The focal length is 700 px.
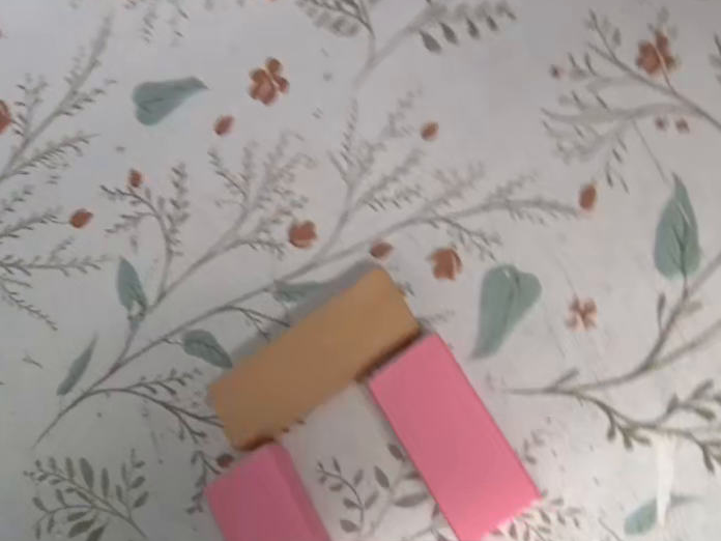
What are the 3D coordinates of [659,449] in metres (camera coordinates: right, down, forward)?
(0.095, 0.054, 0.212)

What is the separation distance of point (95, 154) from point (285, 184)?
86mm

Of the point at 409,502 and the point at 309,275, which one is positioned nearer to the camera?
the point at 409,502

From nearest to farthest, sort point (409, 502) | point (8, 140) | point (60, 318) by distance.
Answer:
point (409, 502)
point (60, 318)
point (8, 140)

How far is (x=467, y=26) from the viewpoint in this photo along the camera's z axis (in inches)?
10.48

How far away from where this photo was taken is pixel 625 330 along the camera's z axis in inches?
8.81

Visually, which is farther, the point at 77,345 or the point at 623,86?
the point at 77,345

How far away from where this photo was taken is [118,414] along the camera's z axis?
26.8 cm

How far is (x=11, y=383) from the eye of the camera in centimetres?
28.4

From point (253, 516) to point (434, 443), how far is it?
0.216 feet

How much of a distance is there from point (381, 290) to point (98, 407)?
4.81 inches

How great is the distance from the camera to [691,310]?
0.22m

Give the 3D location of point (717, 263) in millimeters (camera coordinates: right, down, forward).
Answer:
(115, -1, 221)

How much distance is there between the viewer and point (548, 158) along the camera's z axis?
0.24m

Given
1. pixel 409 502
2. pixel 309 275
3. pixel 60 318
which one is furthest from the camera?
pixel 60 318

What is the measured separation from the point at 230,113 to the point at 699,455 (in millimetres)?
207

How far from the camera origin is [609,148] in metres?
0.24

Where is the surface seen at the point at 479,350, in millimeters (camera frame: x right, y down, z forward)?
(41, 27, 236)

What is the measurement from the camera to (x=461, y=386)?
22.1cm

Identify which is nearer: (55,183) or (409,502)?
(409,502)

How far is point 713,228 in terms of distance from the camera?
22.4cm

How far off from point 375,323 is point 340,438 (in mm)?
41

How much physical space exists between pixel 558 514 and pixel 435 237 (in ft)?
0.32
